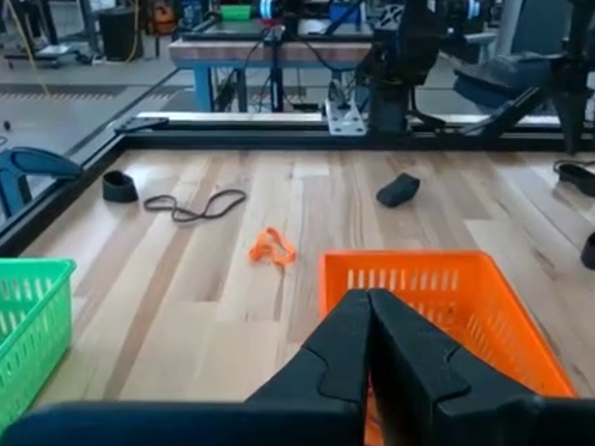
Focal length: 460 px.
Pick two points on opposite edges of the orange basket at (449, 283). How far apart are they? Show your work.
True size ≈ 13.3 cm
Opposite edges: (323, 257), (539, 333)
Size in the image = √((539 − 323)² + (333 − 257)²) = 229 px
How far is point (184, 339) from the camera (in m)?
0.31
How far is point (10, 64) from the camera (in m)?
5.03
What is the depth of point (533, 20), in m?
2.62
